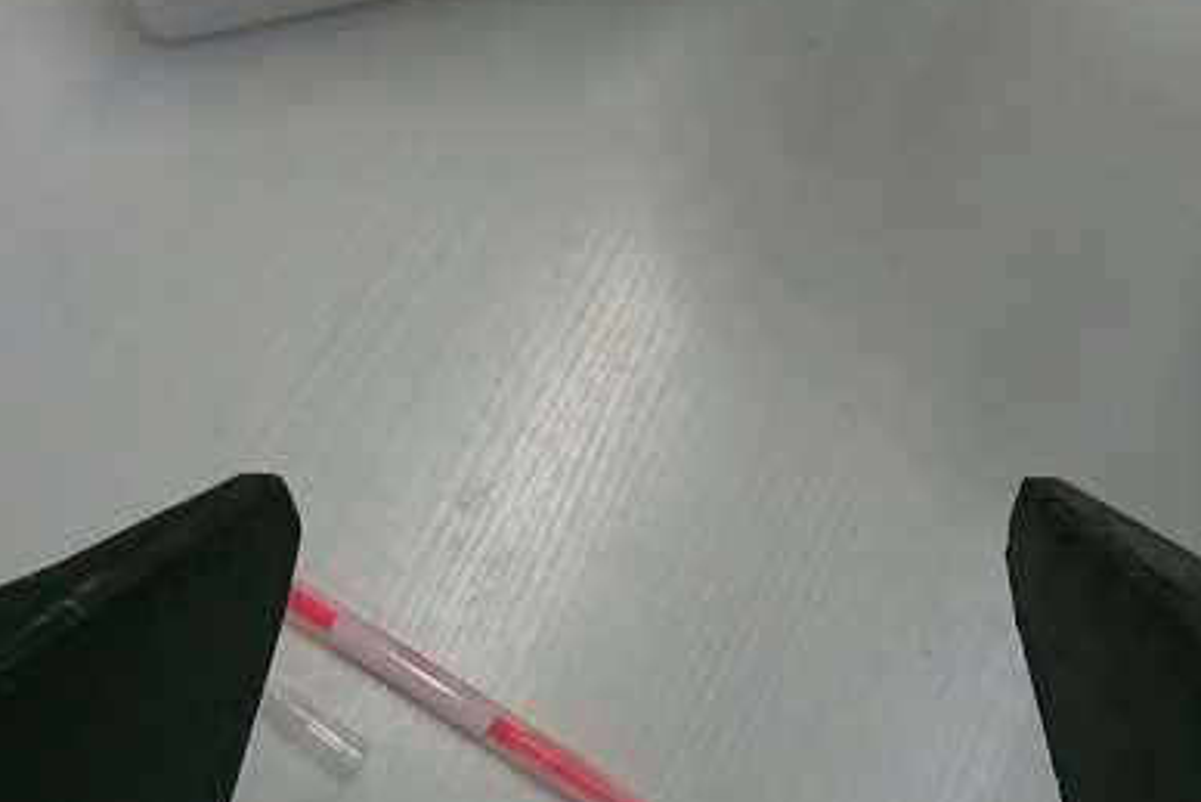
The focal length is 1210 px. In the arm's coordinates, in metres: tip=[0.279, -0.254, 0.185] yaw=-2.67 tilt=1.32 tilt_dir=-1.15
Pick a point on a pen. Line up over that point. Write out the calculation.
Pen: pixel (351, 633)
Going straight down, the gripper lands at: (534, 721)
Error right in the picture ~ -0.048 m
Error up in the picture ~ 0.020 m
Picture right, in the arm's axes = (cos(yaw), sin(yaw)) = (cos(-2.67), sin(-2.67)) = (-0.891, -0.454)
Picture up, in the arm's axes = (-sin(yaw), cos(yaw)) = (0.454, -0.891)
Move = error right * picture right + error up * picture up = -0.048 * (-0.891, -0.454) + 0.020 * (0.454, -0.891) = (0.052, 0.004) m
New position = tip + move = (0.279, -0.254) + (0.052, 0.004) = (0.331, -0.250) m
Distance to move = sqrt(0.052**2 + 0.004**2) = 0.052 m
Lined up before the move (within 0.02 m)? 0.052 >= 0.02, so no
